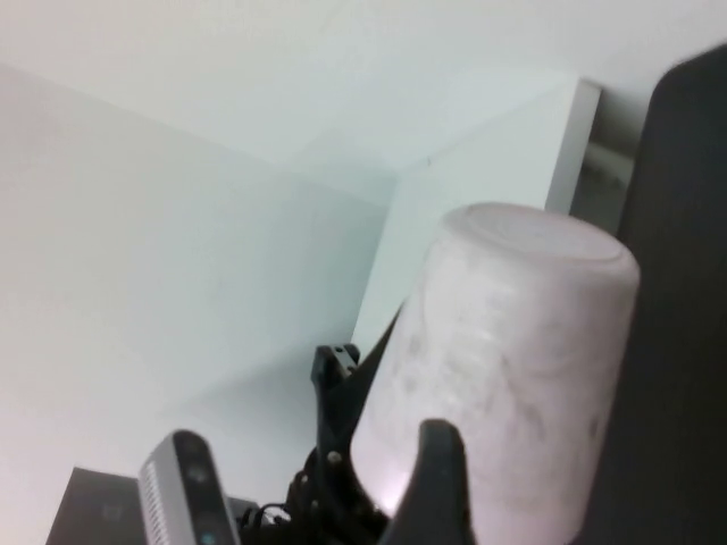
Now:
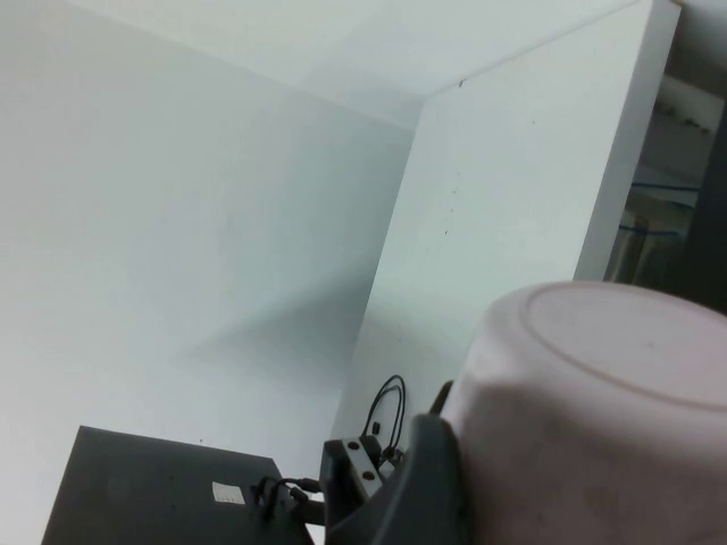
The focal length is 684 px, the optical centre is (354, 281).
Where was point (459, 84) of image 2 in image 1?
[428, 162]
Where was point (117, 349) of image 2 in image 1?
[111, 401]
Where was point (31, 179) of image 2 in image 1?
[41, 243]
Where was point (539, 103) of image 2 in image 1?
[490, 169]
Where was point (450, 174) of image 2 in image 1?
[419, 235]
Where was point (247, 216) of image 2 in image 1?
[237, 279]
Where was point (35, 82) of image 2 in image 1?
[51, 157]
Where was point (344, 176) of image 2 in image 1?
[327, 245]
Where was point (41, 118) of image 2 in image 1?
[54, 188]
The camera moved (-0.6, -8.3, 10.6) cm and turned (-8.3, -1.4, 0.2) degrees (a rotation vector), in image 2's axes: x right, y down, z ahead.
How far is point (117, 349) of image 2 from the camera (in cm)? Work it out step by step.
In image 1: (111, 401)
Lens distortion: small
Corrected for the turn = (111, 401) rotated by (8.3, 1.4, -0.2) degrees = (133, 301)
Disparity in y = 301 - 349 = -48 px
Pixels from centre = 301 - 281 = 20 px
Depth = (focal length × move down - pixels from centre × move ahead) / disparity = (684 × (-8.3) - 20 × 10.6) / (-48) = (-5677.2 - 212) / (-48) = -5889.2 / (-48) = 122.7 cm
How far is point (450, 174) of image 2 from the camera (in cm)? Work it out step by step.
In image 1: (419, 235)
Lens distortion: small
Corrected for the turn = (419, 235) rotated by (8.3, 1.4, -0.2) degrees = (437, 133)
Disparity in y = 133 - 174 = -41 px
Pixels from centre = 133 - 281 = -148 px
Depth = (focal length × move down - pixels from centre × move ahead) / disparity = (684 × (-8.3) - (-148) × 10.6) / (-41) = (-5677.2 - (-1568.8)) / (-41) = -4108.4 / (-41) = 100.2 cm
